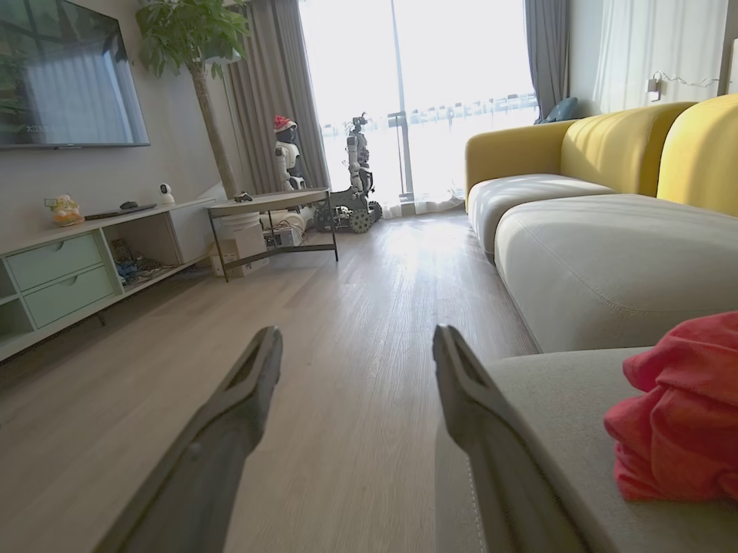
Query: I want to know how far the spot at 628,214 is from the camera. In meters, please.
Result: 1.07 m.
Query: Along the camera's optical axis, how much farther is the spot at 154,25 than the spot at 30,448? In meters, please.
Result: 1.48 m.
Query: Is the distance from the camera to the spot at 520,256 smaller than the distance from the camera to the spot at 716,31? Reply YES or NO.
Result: YES.
